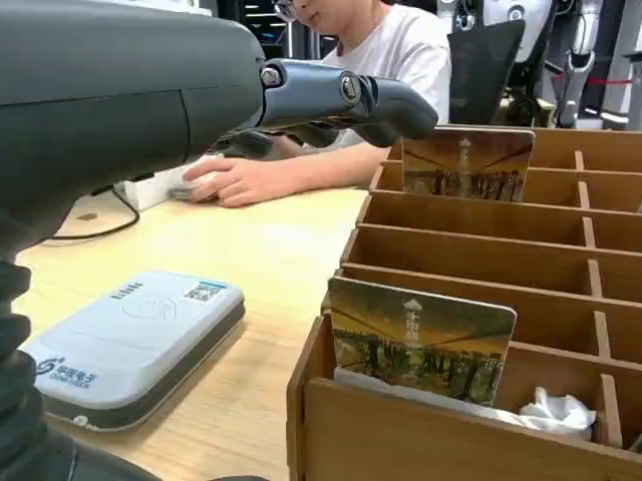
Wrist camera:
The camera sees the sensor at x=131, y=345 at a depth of 222 mm.
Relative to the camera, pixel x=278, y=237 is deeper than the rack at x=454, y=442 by 298 mm.
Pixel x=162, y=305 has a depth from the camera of 257 mm.
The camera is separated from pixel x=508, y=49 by 747 mm.
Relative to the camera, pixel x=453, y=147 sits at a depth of 177 mm.
